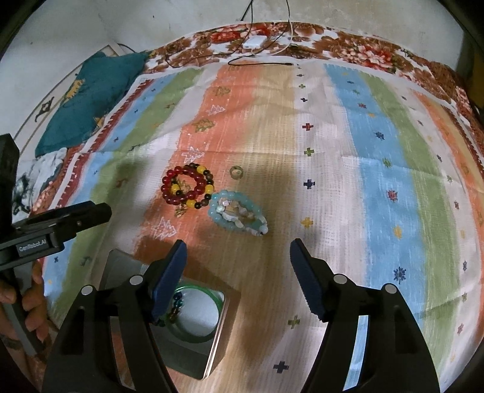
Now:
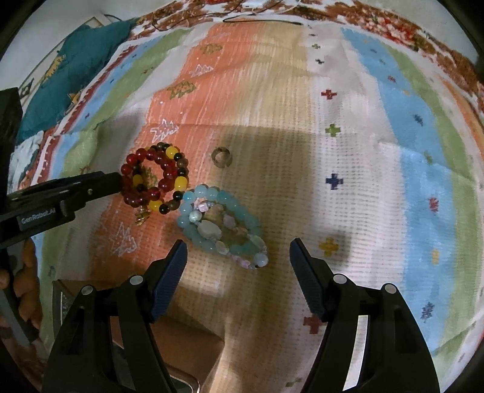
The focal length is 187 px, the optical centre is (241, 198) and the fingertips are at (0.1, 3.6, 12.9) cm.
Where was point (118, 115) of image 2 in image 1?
[151, 141]
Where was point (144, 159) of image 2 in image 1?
[180, 173]
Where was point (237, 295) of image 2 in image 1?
[250, 254]
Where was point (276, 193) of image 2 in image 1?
[271, 191]
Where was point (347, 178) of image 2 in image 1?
[318, 181]
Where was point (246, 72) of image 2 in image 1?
[249, 112]
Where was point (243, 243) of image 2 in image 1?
[252, 222]
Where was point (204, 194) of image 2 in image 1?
[225, 195]
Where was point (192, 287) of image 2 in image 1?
[218, 253]
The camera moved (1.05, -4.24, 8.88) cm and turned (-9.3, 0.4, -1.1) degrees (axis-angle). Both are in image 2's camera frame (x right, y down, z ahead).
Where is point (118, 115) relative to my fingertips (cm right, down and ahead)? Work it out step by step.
Same point in image 1: (151, 141)
Lens distortion: too large to triangulate
Depth ~ 22.1 cm
Right of the camera ~ -19.0 cm
Down from the camera ~ -12.8 cm
Offset = (right, down, depth) - fingertips = (-19.0, -12.8, 22.1) - (0.1, 3.6, 12.9) = (-19.1, -16.4, 9.2) cm
Between the fingers? no
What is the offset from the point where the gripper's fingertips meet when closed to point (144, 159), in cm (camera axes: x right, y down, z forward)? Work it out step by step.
Same point in image 1: (180, 173)
Lens distortion: too large to triangulate
Depth ~ 18.4 cm
Right of the camera ~ -10.8 cm
Down from the camera ~ -4.3 cm
Offset = (right, down, depth) - fingertips = (-10.8, -4.3, 18.4) - (0.1, 3.6, 12.9) = (-10.9, -7.9, 5.5) cm
Between the fingers? no
